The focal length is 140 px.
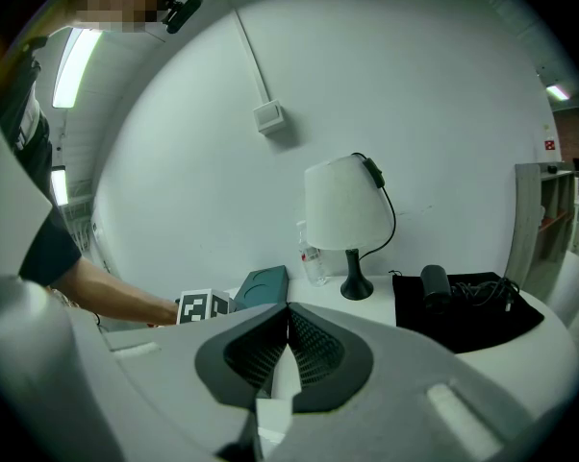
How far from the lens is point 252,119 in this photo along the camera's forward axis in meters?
0.433

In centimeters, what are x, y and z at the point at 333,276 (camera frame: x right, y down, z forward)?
(16.3, 16.9, 51.6)

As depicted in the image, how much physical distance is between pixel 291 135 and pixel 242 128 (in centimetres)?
19.0

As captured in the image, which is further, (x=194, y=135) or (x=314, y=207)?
(x=194, y=135)

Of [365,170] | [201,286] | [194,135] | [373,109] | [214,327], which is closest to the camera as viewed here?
[214,327]

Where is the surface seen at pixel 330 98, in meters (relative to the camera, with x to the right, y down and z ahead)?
(0.129, -0.422, 0.357)

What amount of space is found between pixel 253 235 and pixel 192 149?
0.475 meters

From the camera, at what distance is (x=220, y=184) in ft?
1.750

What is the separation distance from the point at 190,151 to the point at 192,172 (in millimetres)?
98

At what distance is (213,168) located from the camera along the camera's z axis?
1.710ft

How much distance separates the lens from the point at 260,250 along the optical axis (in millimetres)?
570

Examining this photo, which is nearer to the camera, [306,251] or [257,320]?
[257,320]

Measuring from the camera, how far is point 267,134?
43.8cm

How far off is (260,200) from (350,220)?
348 millimetres

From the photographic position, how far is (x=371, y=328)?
0.197 feet

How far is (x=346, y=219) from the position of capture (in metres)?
0.259

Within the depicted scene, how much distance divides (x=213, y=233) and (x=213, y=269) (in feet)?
0.652

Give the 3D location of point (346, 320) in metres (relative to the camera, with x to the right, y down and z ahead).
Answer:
(0.032, 0.051, 0.072)

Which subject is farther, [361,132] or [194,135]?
[194,135]

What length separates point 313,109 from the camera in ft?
1.251

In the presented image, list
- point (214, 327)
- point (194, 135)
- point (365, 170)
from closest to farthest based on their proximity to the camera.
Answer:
point (214, 327) → point (365, 170) → point (194, 135)

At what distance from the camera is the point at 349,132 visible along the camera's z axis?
37.8 cm

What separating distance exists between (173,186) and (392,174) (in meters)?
0.938
